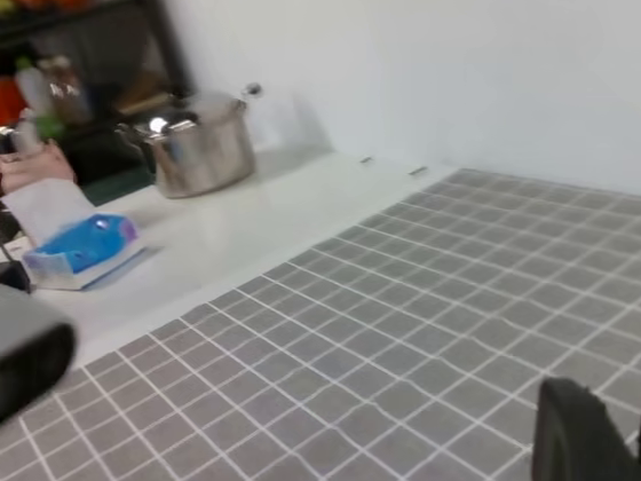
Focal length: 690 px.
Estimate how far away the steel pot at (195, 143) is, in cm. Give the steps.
True size ≈ 18.8 cm
Opposite edges: (146, 160), (246, 130)
Size in the image = √((246 − 146)² + (160 − 130)²) = 104 px
Depth = focal length × true size ÷ size in the image = 690 × 18.8 ÷ 104 = 124.7 cm
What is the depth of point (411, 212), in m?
0.93
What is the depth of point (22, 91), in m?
1.70
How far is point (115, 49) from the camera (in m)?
1.93
